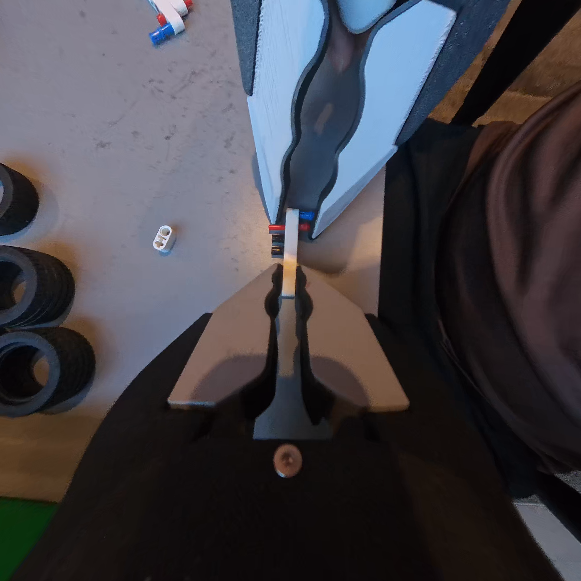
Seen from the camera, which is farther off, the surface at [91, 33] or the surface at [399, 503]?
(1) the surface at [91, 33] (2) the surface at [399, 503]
(1)
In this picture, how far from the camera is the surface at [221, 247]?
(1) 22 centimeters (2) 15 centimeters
(2)
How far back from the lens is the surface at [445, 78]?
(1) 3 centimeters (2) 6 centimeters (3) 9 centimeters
(3)
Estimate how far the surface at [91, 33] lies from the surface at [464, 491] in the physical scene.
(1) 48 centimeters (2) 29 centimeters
(2)
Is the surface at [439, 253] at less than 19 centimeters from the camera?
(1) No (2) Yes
(1)
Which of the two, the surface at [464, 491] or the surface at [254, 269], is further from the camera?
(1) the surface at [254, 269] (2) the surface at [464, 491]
(1)
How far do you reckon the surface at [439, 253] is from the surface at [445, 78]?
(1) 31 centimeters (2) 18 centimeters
(2)
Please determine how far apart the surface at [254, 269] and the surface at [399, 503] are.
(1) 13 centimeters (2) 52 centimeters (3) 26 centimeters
(1)
